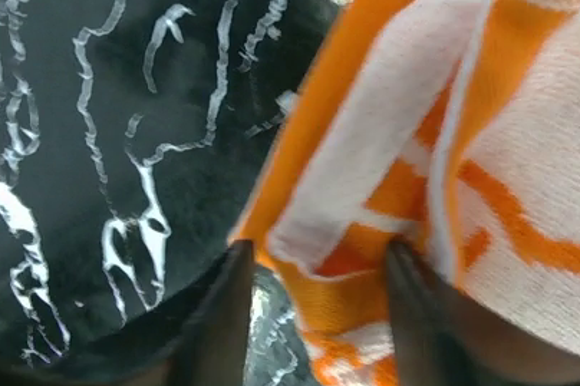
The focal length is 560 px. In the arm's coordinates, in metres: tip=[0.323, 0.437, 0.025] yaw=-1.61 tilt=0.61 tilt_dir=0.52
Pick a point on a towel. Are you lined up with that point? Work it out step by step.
Towel: at (539, 99)
Spot straight below the gripper: (319, 254)
Error right in the image ~ 0.050 m
Error up in the image ~ 0.046 m
Image right, in the arm's axes = (cos(yaw), sin(yaw)) = (cos(-1.61), sin(-1.61)) = (-0.039, -0.999)
Image up, in the arm's axes = (-sin(yaw), cos(yaw)) = (0.999, -0.039)
Move = error right * image right + error up * image up = 0.050 * (-0.039, -0.999) + 0.046 * (0.999, -0.039) = (0.044, -0.052) m
Target = tip + move = (0.323, 0.437) + (0.044, -0.052) = (0.367, 0.385) m
Length of the move = sqrt(0.044**2 + (-0.052)**2) = 0.068 m
Lined up (within 0.02 m)? 0.068 >= 0.02, so no
